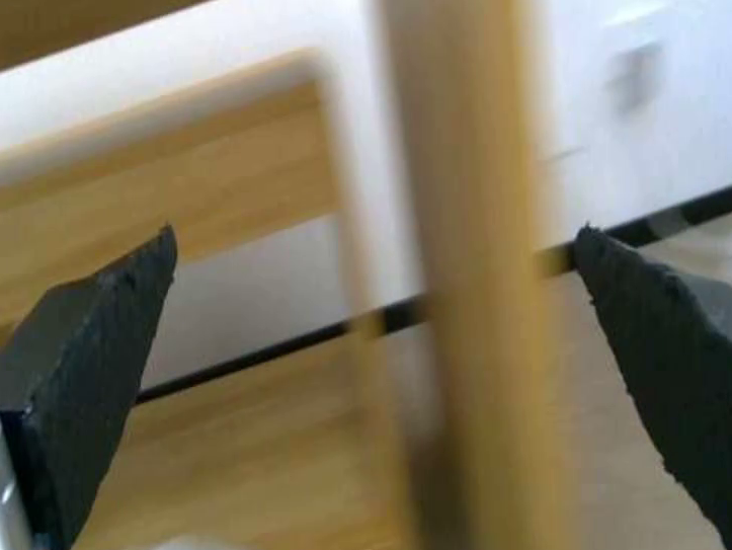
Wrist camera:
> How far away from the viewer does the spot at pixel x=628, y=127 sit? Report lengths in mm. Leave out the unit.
1012
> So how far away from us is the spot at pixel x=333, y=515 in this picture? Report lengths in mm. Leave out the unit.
601
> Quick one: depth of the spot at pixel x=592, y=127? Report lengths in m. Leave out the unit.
1.000
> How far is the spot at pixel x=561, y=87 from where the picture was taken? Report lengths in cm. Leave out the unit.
96.4
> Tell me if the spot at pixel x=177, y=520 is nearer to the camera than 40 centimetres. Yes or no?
no
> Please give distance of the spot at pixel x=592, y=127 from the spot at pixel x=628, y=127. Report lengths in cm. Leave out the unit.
7.7
